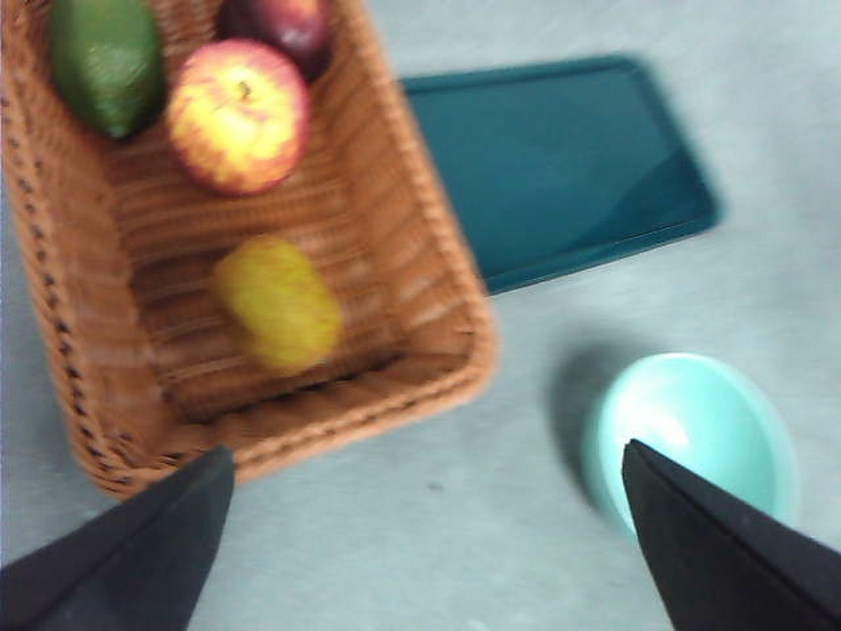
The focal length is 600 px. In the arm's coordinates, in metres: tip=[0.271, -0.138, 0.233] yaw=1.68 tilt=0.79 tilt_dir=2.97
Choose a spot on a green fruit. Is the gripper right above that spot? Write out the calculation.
Green fruit: pixel (107, 59)
Going straight down, the gripper lands at: (324, 524)
Offset right in the image ≈ -0.125 m
Offset up in the image ≈ 0.207 m
Image right, in the arm's axes = (cos(yaw), sin(yaw)) = (cos(1.68), sin(1.68)) = (-0.109, 0.994)
Image up, in the arm's axes = (-sin(yaw), cos(yaw)) = (-0.994, -0.109)
Move = offset right × image right + offset up × image up = -0.125 × (-0.109, 0.994) + 0.207 × (-0.994, -0.109) = (-0.192, -0.147) m
Target = tip + move = (0.271, -0.138) + (-0.192, -0.147) = (0.079, -0.285) m
Length of the move = √((-0.192)² + (-0.147)²) = 0.242 m
Lined up (within 0.02 m)? 0.242 ≥ 0.02, so no
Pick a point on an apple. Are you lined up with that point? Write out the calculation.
Apple: pixel (238, 115)
Going straight down, the gripper lands at: (324, 524)
Offset right in the image ≈ -0.061 m
Offset up in the image ≈ 0.179 m
Image right, in the arm's axes = (cos(yaw), sin(yaw)) = (cos(1.68), sin(1.68)) = (-0.109, 0.994)
Image up, in the arm's axes = (-sin(yaw), cos(yaw)) = (-0.994, -0.109)
Move = offset right × image right + offset up × image up = -0.061 × (-0.109, 0.994) + 0.179 × (-0.994, -0.109) = (-0.171, -0.080) m
Target = tip + move = (0.271, -0.138) + (-0.171, -0.080) = (0.100, -0.218) m
Length of the move = √((-0.171)² + (-0.080)²) = 0.189 m
Lined up (within 0.02 m)? 0.189 ≥ 0.02, so no
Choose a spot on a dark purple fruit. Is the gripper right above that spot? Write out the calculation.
Dark purple fruit: pixel (279, 21)
Going straight down, the gripper lands at: (324, 524)
Offset right in the image ≈ -0.048 m
Offset up in the image ≈ 0.244 m
Image right, in the arm's axes = (cos(yaw), sin(yaw)) = (cos(1.68), sin(1.68)) = (-0.109, 0.994)
Image up, in the arm's axes = (-sin(yaw), cos(yaw)) = (-0.994, -0.109)
Move = offset right × image right + offset up × image up = -0.048 × (-0.109, 0.994) + 0.244 × (-0.994, -0.109) = (-0.237, -0.074) m
Target = tip + move = (0.271, -0.138) + (-0.237, -0.074) = (0.034, -0.212) m
Length of the move = √((-0.237)² + (-0.074)²) = 0.248 m
Lined up (within 0.02 m)? 0.248 ≥ 0.02, so no
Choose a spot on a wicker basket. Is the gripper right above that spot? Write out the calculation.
Wicker basket: pixel (434, 309)
Going straight down, the gripper lands at: (324, 524)
Offset right in the image ≈ 0.048 m
Offset up in the image ≈ 0.109 m
Image right, in the arm's axes = (cos(yaw), sin(yaw)) = (cos(1.68), sin(1.68)) = (-0.109, 0.994)
Image up, in the arm's axes = (-sin(yaw), cos(yaw)) = (-0.994, -0.109)
Move = offset right × image right + offset up × image up = 0.048 × (-0.109, 0.994) + 0.109 × (-0.994, -0.109) = (-0.114, 0.036) m
Target = tip + move = (0.271, -0.138) + (-0.114, 0.036) = (0.157, -0.102) m
Length of the move = √((-0.114)² + 0.036²) = 0.120 m
Lined up (within 0.02 m)? 0.120 ≥ 0.02, so no
